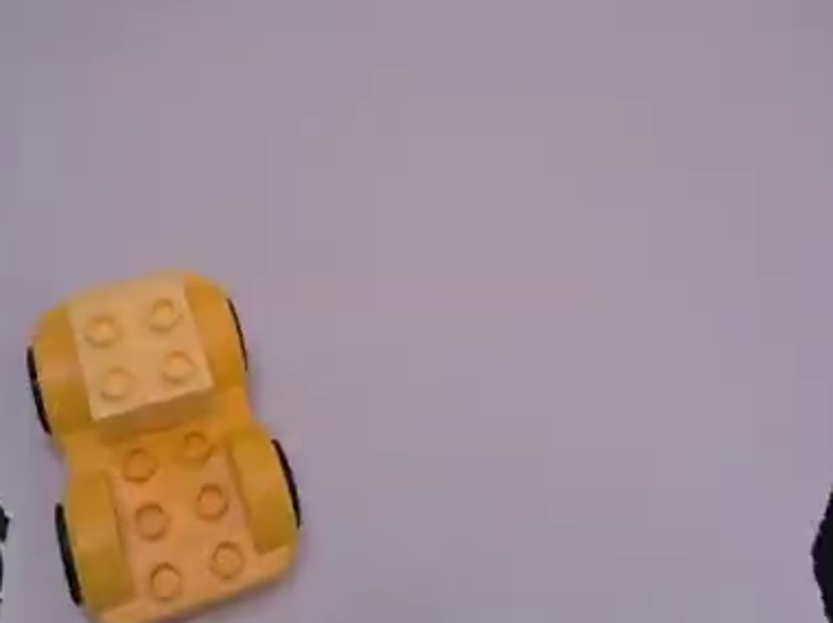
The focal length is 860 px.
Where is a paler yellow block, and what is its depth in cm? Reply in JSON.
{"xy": [180, 510], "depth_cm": 22.9}
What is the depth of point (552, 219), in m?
0.33
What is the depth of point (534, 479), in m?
0.27
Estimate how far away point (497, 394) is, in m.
0.29
